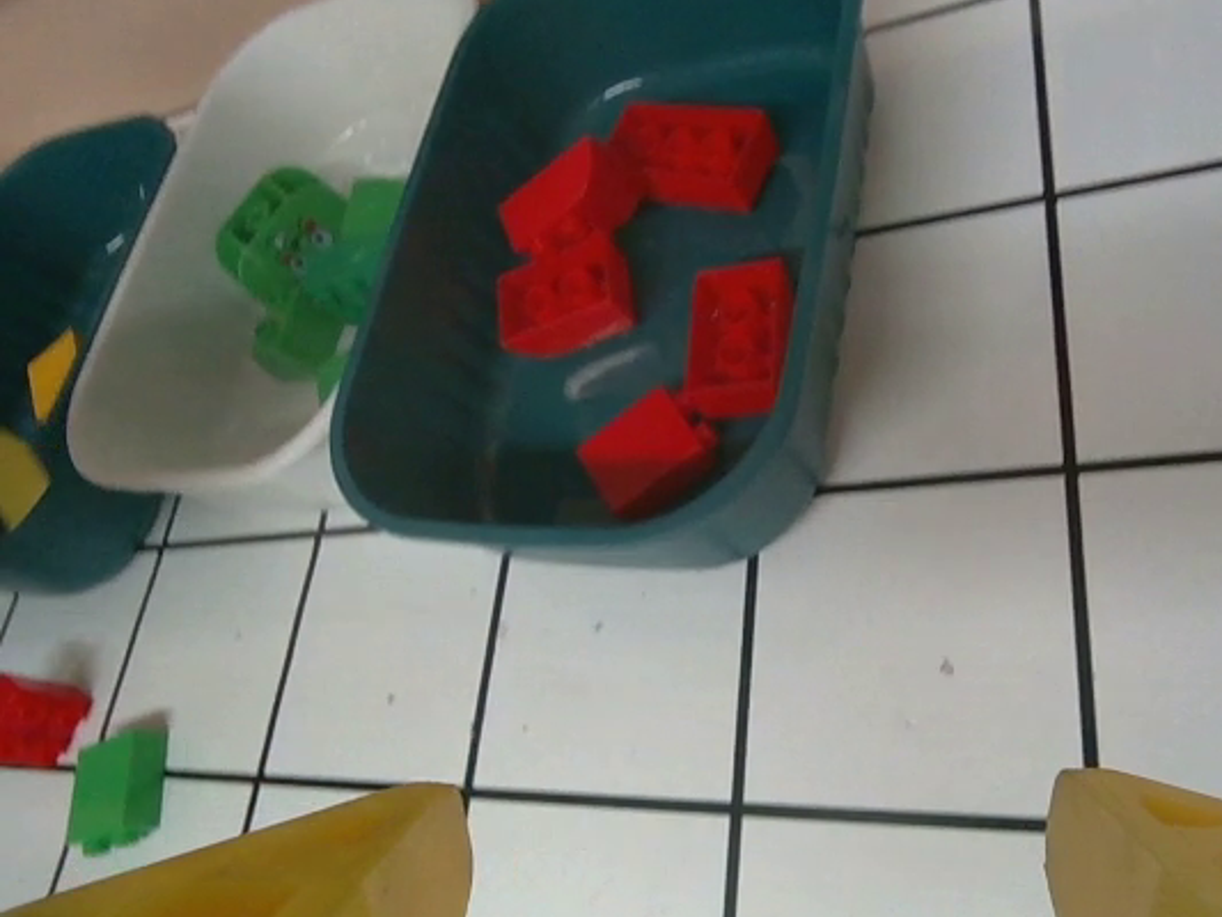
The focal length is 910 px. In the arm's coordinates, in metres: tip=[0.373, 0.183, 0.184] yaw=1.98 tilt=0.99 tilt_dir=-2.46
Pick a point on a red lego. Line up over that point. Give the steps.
Red lego: pixel (705, 159)
Where the gripper would land: (1005, 900)
Gap right in the image ~ -0.068 m
Gap up in the image ~ 0.253 m
Image right, in the arm's axes = (cos(yaw), sin(yaw)) = (cos(1.98), sin(1.98)) = (-0.398, 0.917)
Image up, in the arm's axes = (-sin(yaw), cos(yaw)) = (-0.917, -0.398)
Move = gap right * image right + gap up * image up = -0.068 * (-0.398, 0.917) + 0.253 * (-0.917, -0.398) = (-0.205, -0.163) m
Goal = tip + move = (0.373, 0.183) + (-0.205, -0.163) = (0.168, 0.020) m
Length of the move = sqrt((-0.205)**2 + (-0.163)**2) = 0.262 m
Lined up to begin with (within 0.02 m)? 0.262 >= 0.02, so no
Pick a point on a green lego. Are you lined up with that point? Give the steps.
Green lego: pixel (120, 769)
Where the gripper would land: (1005, 900)
Gap right in the image ~ -0.332 m
Gap up in the image ~ 0.054 m
Image right, in the arm's axes = (cos(yaw), sin(yaw)) = (cos(1.98), sin(1.98)) = (-0.398, 0.917)
Image up, in the arm's axes = (-sin(yaw), cos(yaw)) = (-0.917, -0.398)
Move = gap right * image right + gap up * image up = -0.332 * (-0.398, 0.917) + 0.054 * (-0.917, -0.398) = (0.083, -0.326) m
Goal = tip + move = (0.373, 0.183) + (0.083, -0.326) = (0.456, -0.143) m
Length of the move = sqrt(0.083**2 + (-0.326)**2) = 0.336 m
Lined up (within 0.02 m)? 0.336 >= 0.02, so no
